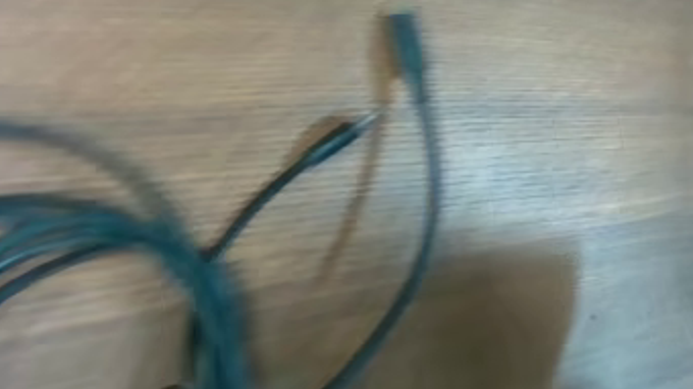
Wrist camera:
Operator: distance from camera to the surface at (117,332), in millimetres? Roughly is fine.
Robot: About 198 mm
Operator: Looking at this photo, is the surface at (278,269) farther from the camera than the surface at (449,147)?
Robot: No
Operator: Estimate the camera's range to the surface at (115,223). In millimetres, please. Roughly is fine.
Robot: About 199 mm
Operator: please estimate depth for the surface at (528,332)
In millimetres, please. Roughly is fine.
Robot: About 270 mm
